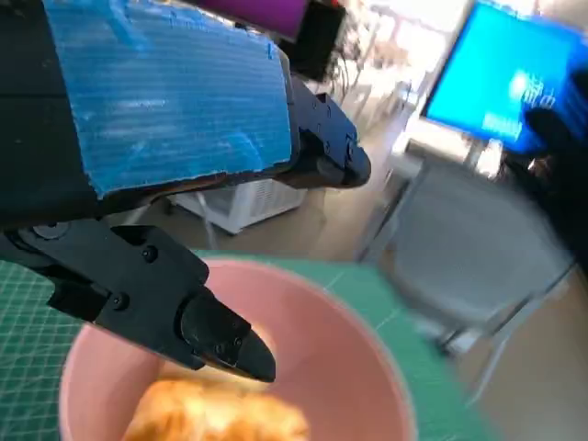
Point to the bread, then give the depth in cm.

(221, 414), 19.6 cm

